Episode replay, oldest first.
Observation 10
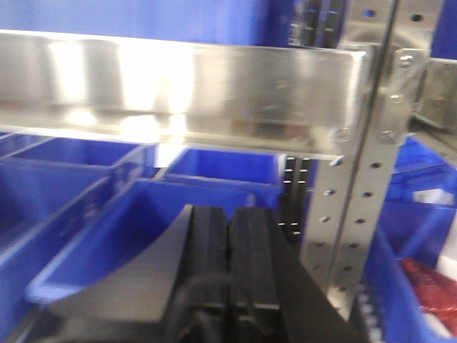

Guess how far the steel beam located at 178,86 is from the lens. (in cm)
33.3
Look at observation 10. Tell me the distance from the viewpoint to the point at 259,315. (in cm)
6.6
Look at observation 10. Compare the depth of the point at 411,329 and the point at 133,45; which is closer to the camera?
point at 133,45
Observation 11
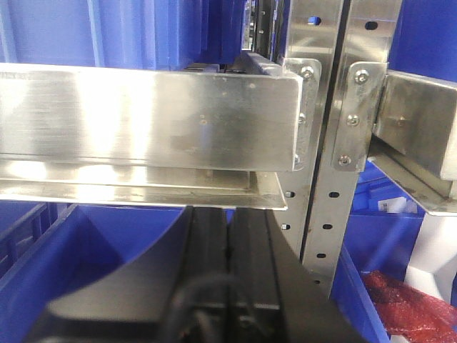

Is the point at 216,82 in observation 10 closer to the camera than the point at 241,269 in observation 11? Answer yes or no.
No
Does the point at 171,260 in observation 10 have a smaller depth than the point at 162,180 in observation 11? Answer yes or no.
Yes
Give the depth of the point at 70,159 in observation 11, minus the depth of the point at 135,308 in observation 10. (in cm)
19.3
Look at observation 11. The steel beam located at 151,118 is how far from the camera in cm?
24.3
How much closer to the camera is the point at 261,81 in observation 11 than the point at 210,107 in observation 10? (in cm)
10.2
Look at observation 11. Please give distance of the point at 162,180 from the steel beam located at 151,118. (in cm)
5.3
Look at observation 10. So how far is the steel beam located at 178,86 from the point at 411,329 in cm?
59.8
